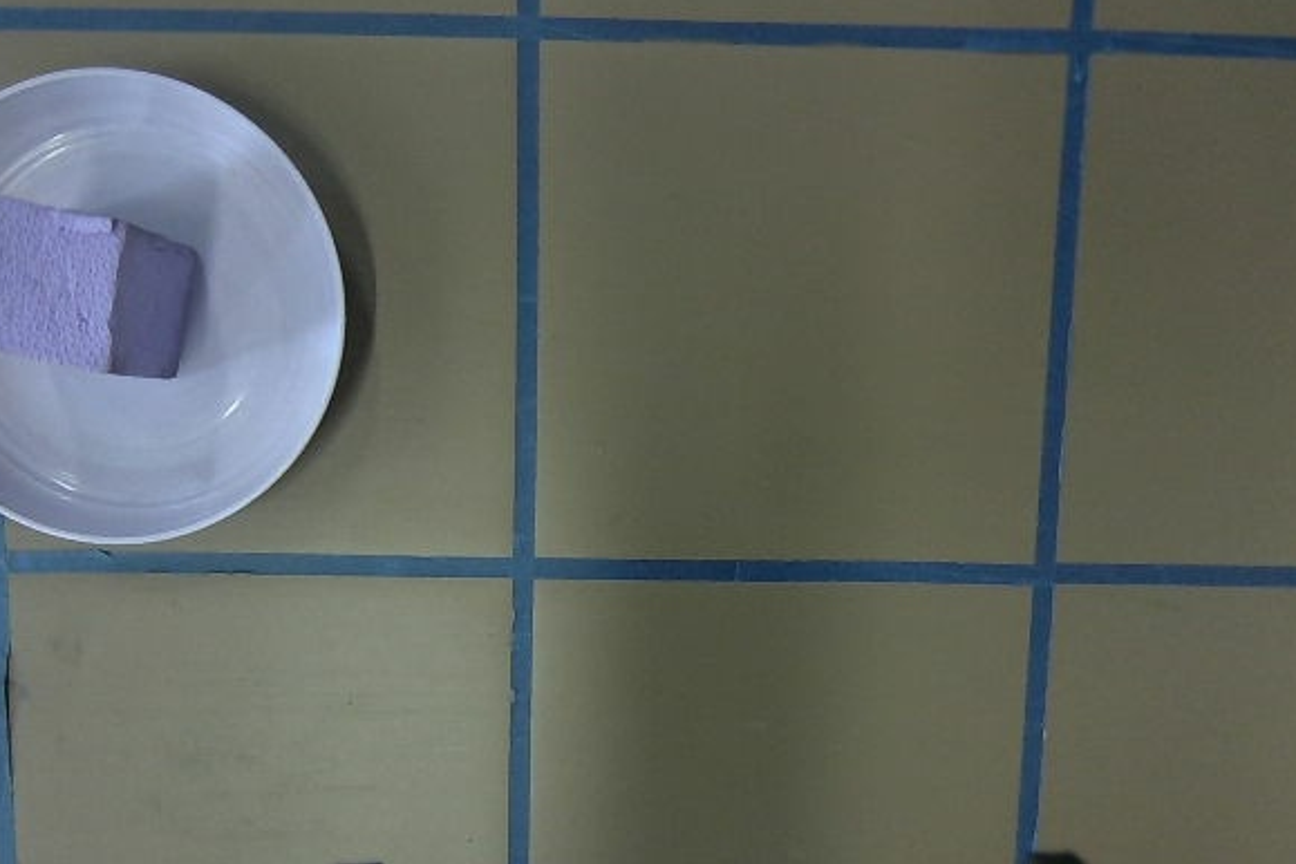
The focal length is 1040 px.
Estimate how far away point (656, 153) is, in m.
0.459
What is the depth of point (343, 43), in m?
0.452
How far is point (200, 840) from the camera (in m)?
0.484
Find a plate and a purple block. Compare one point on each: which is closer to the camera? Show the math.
Plate: pixel (88, 457), depth ≈ 46.4 cm
Purple block: pixel (79, 289), depth ≈ 39.6 cm
Comparison: 39.6 < 46.4
Closer: purple block
